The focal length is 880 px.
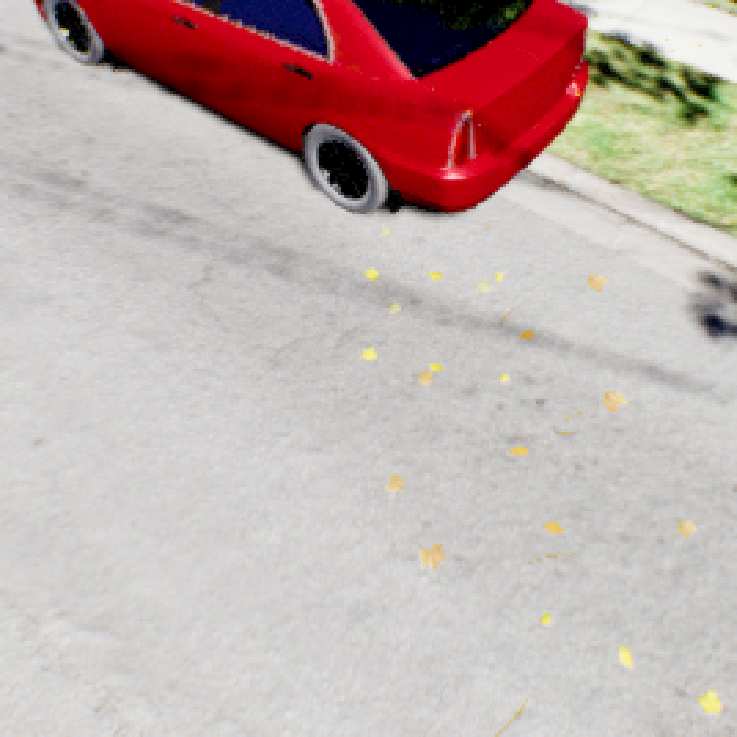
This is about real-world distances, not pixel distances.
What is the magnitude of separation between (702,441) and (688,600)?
97cm

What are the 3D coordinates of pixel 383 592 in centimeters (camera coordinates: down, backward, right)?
(103, -449, 8)

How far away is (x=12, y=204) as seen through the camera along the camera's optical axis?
6.22 meters

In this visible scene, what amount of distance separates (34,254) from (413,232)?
2567mm

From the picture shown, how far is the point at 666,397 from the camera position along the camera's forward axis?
5.22 m

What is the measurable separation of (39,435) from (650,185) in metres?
4.40

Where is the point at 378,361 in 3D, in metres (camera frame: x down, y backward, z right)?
(-0.08, -5.37, 0.07)

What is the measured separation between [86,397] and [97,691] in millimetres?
1641

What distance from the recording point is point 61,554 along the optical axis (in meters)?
4.60

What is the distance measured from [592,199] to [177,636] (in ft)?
13.2

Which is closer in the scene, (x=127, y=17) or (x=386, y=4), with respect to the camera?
(x=386, y=4)

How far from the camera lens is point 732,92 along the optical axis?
23.1 ft

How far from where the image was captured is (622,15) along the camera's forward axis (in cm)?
785

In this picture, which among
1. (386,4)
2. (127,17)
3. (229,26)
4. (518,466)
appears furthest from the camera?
(127,17)

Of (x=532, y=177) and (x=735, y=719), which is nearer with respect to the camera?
(x=735, y=719)

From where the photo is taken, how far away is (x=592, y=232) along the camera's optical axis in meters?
6.12

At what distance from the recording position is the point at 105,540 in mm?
4650

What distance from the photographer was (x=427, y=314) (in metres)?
5.61

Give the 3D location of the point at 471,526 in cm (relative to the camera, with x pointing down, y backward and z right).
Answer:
(76, -470, 54)

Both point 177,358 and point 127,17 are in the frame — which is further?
point 127,17

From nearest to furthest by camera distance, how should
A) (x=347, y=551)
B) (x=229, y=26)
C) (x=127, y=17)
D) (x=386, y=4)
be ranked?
(x=347, y=551)
(x=386, y=4)
(x=229, y=26)
(x=127, y=17)

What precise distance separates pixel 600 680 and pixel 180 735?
73.3 inches

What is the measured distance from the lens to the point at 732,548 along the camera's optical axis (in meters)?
4.64
